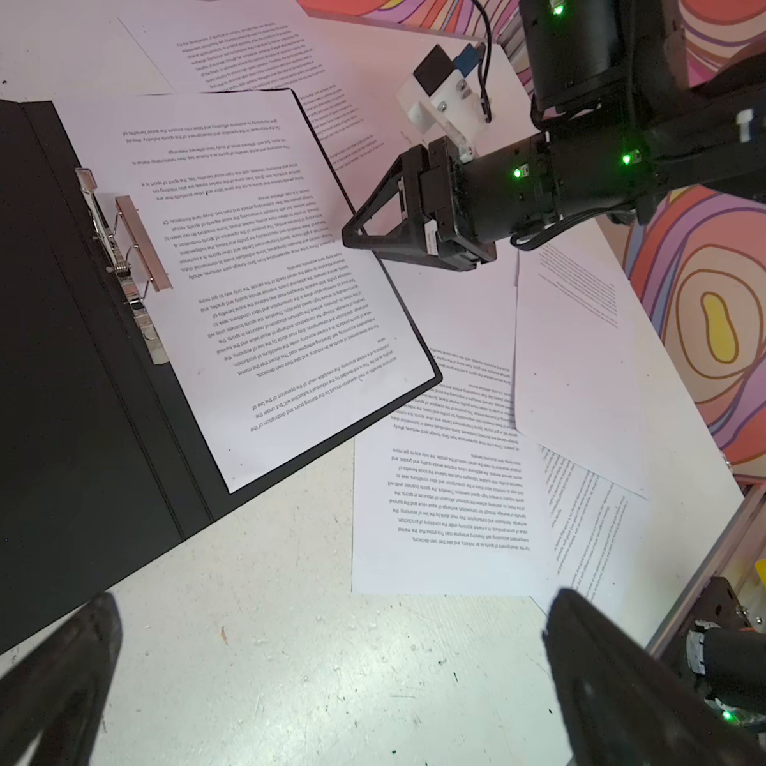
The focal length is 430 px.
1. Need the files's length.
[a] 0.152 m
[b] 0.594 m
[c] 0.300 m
c
